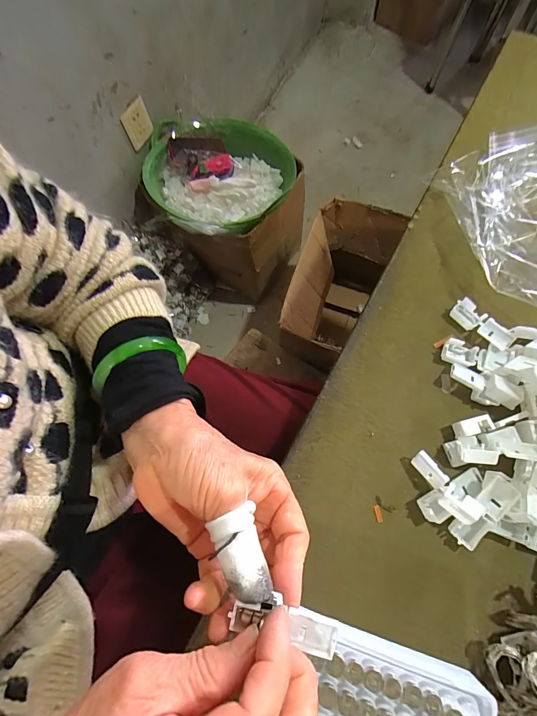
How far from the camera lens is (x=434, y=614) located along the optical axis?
23.6 cm

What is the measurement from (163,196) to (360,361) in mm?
821

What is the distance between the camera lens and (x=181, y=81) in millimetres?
909

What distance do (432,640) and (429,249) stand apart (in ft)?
1.073

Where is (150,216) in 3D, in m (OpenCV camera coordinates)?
(-0.332, -0.400, 0.949)

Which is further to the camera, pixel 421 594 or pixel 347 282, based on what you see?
pixel 347 282

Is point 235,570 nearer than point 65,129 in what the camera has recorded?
Yes

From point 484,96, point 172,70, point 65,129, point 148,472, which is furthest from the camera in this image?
point 172,70

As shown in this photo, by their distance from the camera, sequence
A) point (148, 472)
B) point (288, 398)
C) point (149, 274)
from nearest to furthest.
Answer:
point (148, 472) < point (149, 274) < point (288, 398)

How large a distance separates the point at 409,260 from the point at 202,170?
31.22 inches

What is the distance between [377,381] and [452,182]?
0.233m

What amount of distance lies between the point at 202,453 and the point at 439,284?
278 millimetres

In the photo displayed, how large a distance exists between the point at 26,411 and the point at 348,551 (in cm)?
24.0

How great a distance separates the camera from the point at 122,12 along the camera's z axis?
0.721 m

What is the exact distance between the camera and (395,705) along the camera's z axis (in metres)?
0.200

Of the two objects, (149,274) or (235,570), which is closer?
(235,570)

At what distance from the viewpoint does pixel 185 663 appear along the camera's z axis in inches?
6.07

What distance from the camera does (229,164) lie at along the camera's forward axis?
90.5 cm

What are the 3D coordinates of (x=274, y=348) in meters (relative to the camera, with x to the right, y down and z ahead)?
(0.015, -0.024, 0.823)

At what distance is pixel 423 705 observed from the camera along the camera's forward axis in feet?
0.632

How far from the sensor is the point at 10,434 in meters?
0.191

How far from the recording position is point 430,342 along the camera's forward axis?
30.6 centimetres

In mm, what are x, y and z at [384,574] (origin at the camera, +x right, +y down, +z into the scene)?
(85, 159, 246)
